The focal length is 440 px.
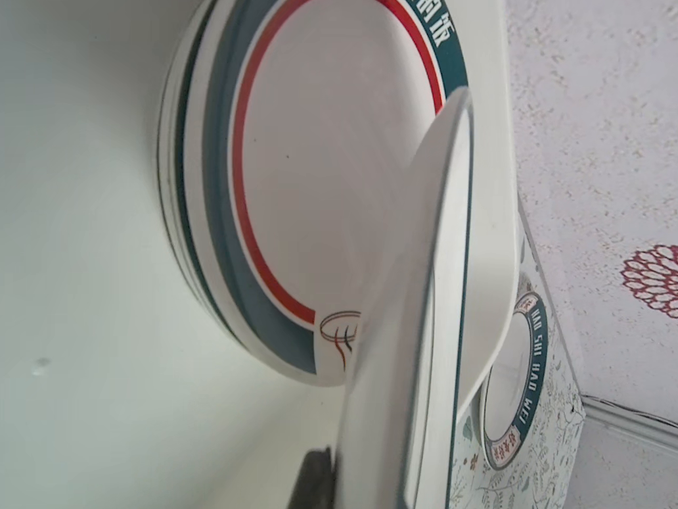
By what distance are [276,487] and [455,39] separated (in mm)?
228

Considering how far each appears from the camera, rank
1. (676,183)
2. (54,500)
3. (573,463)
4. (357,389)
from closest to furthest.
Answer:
(357,389), (54,500), (676,183), (573,463)

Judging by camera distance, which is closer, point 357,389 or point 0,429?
point 357,389

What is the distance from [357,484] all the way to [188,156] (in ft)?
0.327

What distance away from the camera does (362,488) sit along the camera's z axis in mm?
79

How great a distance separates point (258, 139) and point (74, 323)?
8.8cm

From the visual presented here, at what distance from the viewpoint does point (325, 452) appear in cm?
9.5

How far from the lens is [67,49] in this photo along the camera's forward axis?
0.141m

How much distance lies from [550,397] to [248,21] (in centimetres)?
68.4

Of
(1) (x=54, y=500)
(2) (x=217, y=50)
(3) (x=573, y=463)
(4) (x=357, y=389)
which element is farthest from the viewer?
(3) (x=573, y=463)

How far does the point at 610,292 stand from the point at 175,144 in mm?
644

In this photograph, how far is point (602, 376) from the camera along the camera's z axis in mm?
832

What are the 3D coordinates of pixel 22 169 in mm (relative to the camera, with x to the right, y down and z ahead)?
(-100, -26, 139)

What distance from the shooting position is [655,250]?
0.504 m

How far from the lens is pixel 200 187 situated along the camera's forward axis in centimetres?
13.7

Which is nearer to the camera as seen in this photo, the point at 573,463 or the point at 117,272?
the point at 117,272

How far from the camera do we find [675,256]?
0.497 meters

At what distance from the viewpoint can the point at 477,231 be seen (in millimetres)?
288

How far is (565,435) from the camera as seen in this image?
76.6 cm

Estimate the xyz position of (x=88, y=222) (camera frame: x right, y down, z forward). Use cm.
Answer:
(-8.8, -1.1, 15.6)

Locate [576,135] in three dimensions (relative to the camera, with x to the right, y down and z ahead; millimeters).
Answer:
(234, -111, 424)

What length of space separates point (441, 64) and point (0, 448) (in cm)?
22.7

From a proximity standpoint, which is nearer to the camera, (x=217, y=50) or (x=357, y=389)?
(x=357, y=389)
